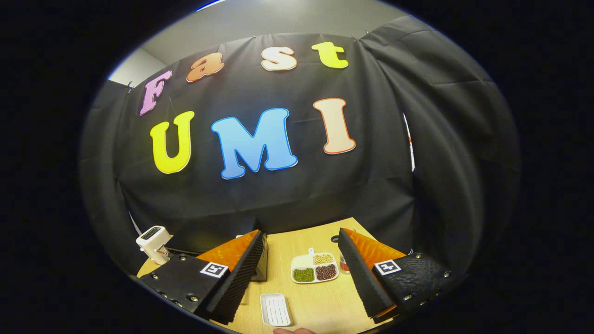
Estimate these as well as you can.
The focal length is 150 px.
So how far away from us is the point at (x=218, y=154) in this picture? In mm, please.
574 millimetres.
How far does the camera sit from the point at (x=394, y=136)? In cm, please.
64.0 centimetres.
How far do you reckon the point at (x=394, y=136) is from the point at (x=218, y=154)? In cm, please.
85.7 centimetres.
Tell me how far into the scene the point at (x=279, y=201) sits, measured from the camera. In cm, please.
63.6 centimetres.
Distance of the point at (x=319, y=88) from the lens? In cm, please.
60.3 centimetres.
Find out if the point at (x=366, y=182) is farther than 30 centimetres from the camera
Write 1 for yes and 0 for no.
1
